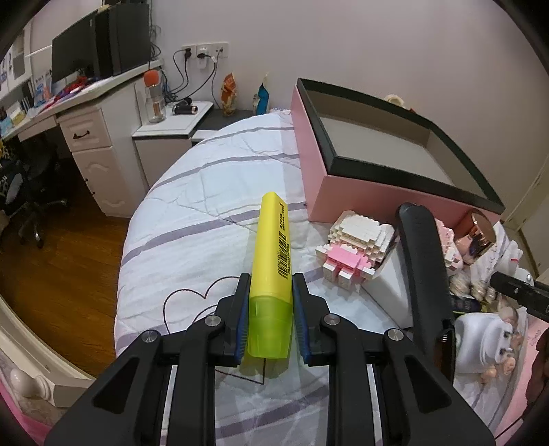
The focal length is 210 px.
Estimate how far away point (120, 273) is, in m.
0.12
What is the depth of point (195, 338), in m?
0.06
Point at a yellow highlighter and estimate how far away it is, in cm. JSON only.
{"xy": [271, 302], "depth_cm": 9.6}
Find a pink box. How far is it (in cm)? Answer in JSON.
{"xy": [370, 155], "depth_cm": 24.2}
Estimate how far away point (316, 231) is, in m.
0.16
